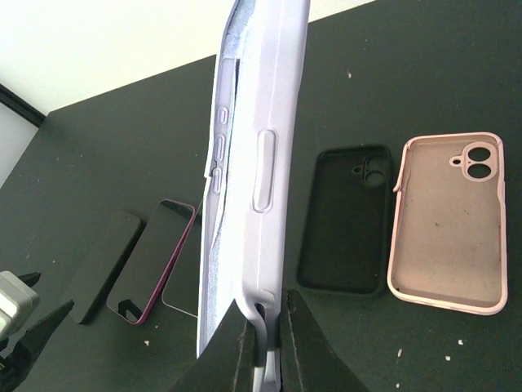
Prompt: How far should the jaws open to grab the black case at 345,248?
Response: approx. 0.08 m

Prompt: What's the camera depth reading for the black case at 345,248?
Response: approx. 0.28 m

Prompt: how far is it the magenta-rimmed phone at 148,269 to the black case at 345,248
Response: approx. 0.23 m

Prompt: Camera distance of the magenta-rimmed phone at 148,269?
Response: approx. 0.37 m

